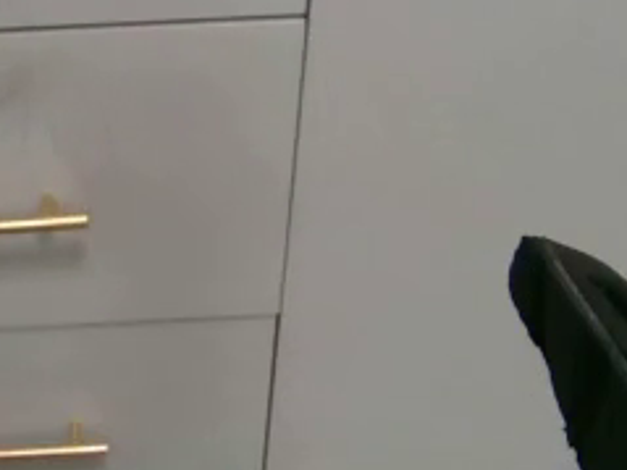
### So how far is pixel x=368, y=376 from pixel x=276, y=261? Answer in inches.
6.1 inches

### camera to pixel x=276, y=261 distance pls
Answer in inches.
23.5 inches

### Need depth of pixel x=368, y=376 from the camera. Answer in inches.
27.6 inches

